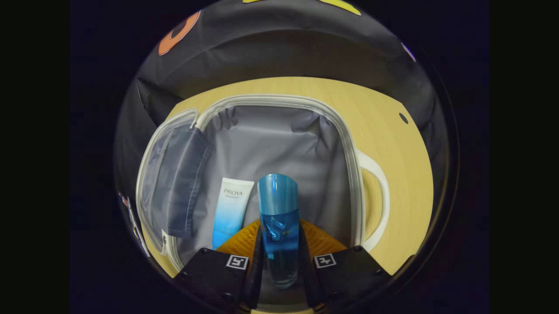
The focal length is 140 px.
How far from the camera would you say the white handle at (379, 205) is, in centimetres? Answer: 19.8
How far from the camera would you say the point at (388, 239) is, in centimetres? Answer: 16.4
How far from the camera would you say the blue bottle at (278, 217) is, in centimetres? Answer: 11.2
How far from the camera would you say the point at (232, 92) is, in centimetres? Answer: 38.9
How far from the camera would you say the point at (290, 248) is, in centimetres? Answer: 10.4
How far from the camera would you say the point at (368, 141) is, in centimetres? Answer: 25.7
